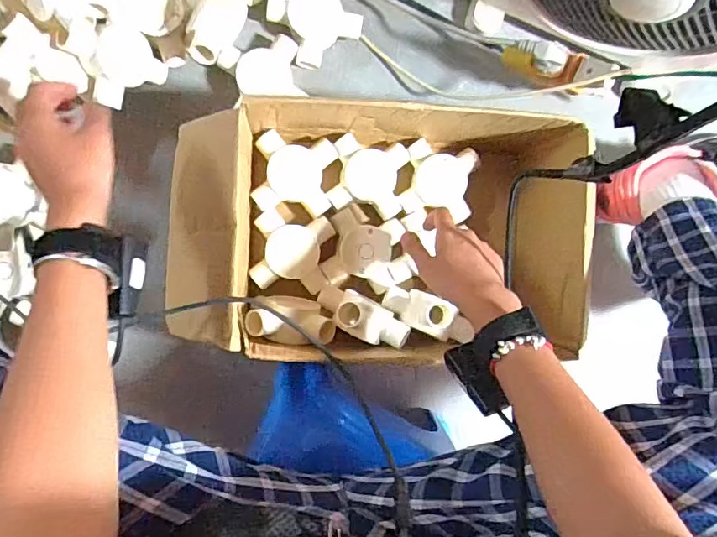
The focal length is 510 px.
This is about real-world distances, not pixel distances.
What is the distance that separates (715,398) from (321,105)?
1.422ft

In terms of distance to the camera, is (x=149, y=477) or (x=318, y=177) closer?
(x=149, y=477)

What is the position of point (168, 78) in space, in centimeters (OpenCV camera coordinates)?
(-23.5, -23.5, 63.1)

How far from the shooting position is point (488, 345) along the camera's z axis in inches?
17.22

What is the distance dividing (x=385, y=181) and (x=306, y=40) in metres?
0.198

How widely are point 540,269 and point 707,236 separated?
17.5 cm

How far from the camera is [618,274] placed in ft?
2.418

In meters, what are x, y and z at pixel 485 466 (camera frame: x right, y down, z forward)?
(0.105, 0.164, 0.422)

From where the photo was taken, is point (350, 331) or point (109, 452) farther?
point (350, 331)

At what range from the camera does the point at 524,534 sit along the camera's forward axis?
1.223 feet

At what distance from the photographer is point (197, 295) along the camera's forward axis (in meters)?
0.538

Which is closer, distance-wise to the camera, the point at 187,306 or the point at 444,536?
the point at 444,536

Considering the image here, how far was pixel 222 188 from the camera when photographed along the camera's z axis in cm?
50.5

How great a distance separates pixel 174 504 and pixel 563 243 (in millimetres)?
473

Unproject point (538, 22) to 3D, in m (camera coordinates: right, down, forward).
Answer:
(0.224, -0.307, 0.636)

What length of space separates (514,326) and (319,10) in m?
0.445

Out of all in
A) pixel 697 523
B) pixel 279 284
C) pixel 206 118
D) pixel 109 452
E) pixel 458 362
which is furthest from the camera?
pixel 279 284

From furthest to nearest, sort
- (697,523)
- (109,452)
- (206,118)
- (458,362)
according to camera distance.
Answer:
(206,118), (458,362), (697,523), (109,452)

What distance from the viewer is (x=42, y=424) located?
0.989 feet

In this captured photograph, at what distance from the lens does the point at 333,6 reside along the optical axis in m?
0.618

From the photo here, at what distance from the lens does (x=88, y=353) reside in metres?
0.344

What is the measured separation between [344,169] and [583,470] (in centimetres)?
42.4

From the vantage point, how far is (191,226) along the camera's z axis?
21.47 inches
